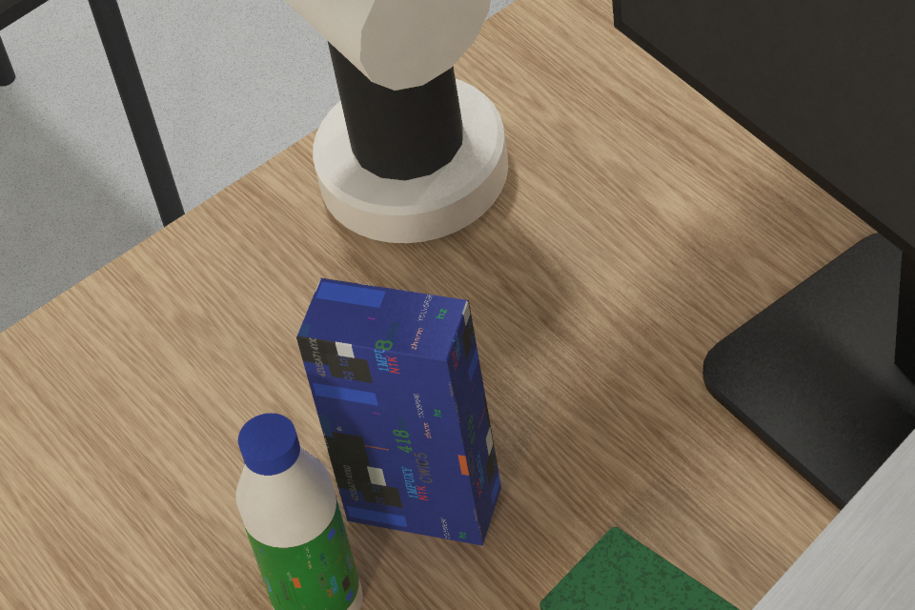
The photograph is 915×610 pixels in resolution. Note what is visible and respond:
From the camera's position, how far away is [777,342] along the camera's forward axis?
4.252 feet

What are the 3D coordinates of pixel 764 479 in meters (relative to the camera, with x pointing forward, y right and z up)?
(1.248, 0.176, -0.100)

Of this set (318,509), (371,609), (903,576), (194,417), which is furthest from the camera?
(194,417)

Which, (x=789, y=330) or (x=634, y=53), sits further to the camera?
(x=634, y=53)

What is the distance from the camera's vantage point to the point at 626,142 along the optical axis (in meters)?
1.424

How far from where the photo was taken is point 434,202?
1.364 m

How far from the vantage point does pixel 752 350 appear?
129.5cm

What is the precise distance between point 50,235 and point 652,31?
141.6 centimetres

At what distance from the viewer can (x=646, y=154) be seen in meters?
1.415

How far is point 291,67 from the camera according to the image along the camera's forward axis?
105.80 inches

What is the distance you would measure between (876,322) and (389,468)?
313 mm

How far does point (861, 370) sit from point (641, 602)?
0.693 ft

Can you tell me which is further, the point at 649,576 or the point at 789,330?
the point at 789,330

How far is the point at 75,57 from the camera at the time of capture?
8.996ft

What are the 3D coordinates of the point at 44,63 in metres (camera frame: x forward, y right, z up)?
(2.742, -0.521, 0.305)

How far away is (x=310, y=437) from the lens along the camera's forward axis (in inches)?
51.32

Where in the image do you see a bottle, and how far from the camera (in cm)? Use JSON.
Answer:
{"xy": [294, 520], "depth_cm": 112.7}

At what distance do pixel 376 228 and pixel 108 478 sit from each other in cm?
23.3
